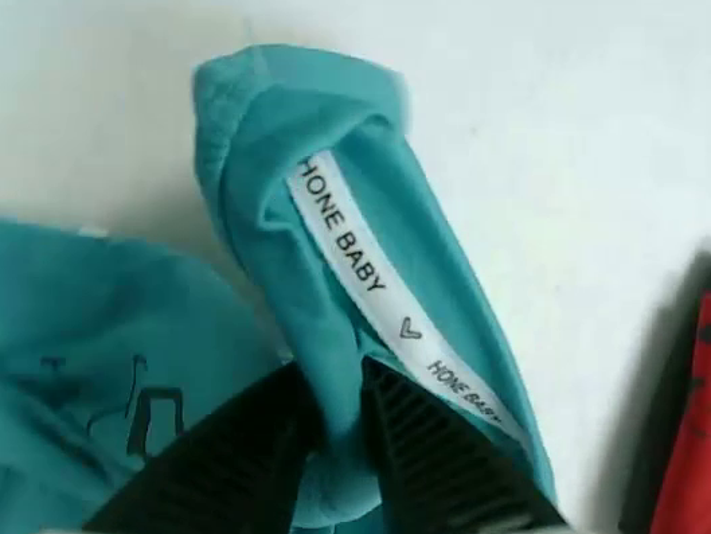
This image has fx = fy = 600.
Question: Give the depth of the spot at (411,448) relative to the camera. A rough figure will do. Write numbers in words.
Answer: ten centimetres

Question: What distance separates the spot at (661,374) from the camera? A rough figure will do. Write numbers in words.
Answer: twenty-seven centimetres

Question: From the camera, how far is the spot at (190,529)? A rough figure will do. Write numbers in words.
Answer: eight centimetres

Question: What is the depth value of the spot at (415,108)? A rough figure will do. Write numbers in words.
Answer: twenty-nine centimetres

